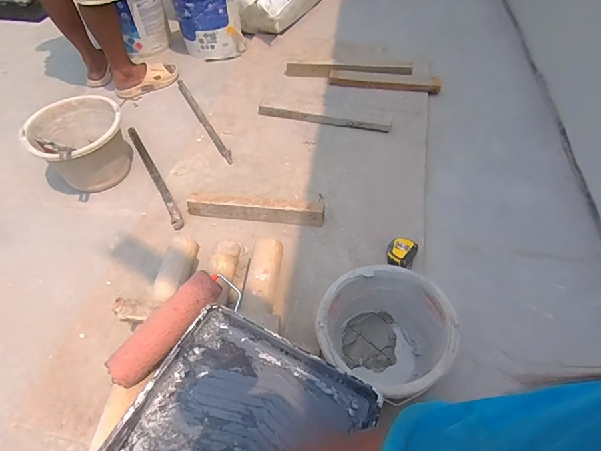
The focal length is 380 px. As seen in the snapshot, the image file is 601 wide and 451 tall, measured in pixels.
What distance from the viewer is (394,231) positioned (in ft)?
3.332

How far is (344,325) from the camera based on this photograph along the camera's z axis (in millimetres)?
813

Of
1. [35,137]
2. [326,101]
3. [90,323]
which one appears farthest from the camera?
[326,101]

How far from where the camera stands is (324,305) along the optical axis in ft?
2.406

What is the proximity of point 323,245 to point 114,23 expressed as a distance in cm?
105.0

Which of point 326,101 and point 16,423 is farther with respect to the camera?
point 326,101

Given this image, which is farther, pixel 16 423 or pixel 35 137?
pixel 35 137

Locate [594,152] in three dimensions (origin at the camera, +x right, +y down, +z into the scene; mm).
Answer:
(853, -212, 1101)

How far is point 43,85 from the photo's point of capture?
1551mm

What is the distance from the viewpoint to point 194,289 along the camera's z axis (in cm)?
69.5

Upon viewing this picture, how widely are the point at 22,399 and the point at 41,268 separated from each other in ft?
1.058

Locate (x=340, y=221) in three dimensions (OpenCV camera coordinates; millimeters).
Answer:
(111, -12, 1041)

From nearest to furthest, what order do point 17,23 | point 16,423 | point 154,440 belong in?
point 154,440
point 16,423
point 17,23

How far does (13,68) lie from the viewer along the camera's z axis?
1624 millimetres

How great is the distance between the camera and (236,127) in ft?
4.342

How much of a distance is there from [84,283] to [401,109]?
3.692 feet

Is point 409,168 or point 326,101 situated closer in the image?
point 409,168

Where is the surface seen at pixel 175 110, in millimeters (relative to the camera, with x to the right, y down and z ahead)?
(-462, -425, 1404)

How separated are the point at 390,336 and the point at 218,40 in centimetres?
138.2

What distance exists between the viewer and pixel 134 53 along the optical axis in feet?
5.302

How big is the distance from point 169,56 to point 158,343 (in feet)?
4.592

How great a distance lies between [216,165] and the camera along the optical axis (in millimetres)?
1211

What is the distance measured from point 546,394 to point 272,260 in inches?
24.90
